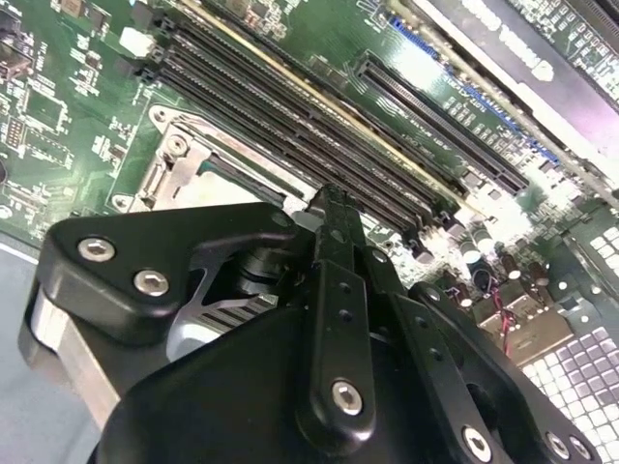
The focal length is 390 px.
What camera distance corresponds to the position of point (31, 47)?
0.155 m

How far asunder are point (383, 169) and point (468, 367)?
96mm

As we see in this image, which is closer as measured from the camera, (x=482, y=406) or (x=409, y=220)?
(x=482, y=406)

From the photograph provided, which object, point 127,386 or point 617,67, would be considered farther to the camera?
point 617,67

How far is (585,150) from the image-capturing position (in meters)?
0.091

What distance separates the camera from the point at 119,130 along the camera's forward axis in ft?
0.567

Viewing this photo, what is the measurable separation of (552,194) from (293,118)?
0.408ft

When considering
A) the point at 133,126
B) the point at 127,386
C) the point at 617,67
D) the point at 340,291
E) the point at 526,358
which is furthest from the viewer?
the point at 526,358

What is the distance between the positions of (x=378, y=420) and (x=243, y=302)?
0.166ft

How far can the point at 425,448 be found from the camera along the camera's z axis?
66 mm

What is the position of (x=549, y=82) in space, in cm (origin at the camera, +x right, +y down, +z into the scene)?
(5.3, -3.2, 8.3)

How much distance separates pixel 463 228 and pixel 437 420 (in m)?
0.118

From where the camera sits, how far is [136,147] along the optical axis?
17.7 cm

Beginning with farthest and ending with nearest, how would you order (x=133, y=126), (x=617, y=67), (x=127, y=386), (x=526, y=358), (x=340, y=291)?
(x=526, y=358)
(x=133, y=126)
(x=617, y=67)
(x=340, y=291)
(x=127, y=386)

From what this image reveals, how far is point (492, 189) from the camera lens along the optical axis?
0.176m

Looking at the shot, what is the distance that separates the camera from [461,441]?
0.204ft

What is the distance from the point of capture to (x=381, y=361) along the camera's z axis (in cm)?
8.5

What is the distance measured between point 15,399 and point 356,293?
0.574ft

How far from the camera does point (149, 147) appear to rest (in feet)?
0.579

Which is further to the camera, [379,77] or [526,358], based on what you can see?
[526,358]

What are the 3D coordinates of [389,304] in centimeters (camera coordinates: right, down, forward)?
(2.1, 1.9, 9.7)

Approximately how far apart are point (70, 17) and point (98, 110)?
0.119ft

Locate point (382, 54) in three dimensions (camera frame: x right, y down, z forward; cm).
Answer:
(2.9, -6.7, 14.6)
